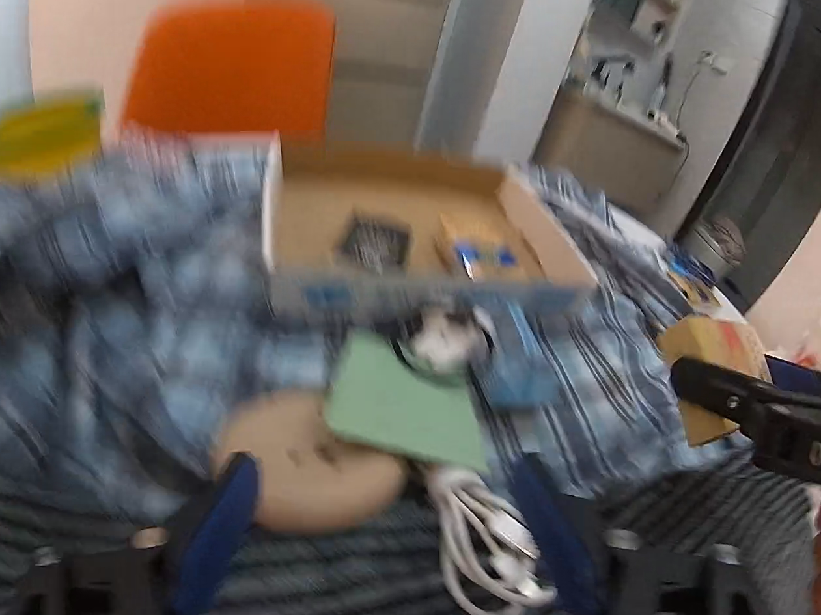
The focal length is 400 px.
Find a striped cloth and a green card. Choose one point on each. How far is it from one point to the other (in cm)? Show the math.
Striped cloth: pixel (66, 341), depth ≈ 17.2 cm
Green card: pixel (384, 403), depth ≈ 18.2 cm
Gap in the image plane ≈ 18.2 cm
Depth gap = 18.2 − 17.2 = 1.0 cm
Total distance = √(gap in the image plane² + depth gap²) = √(18.2² + 1.0²) = 18.2 cm
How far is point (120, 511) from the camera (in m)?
0.144
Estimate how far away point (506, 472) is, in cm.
20.2
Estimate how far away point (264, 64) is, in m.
0.478
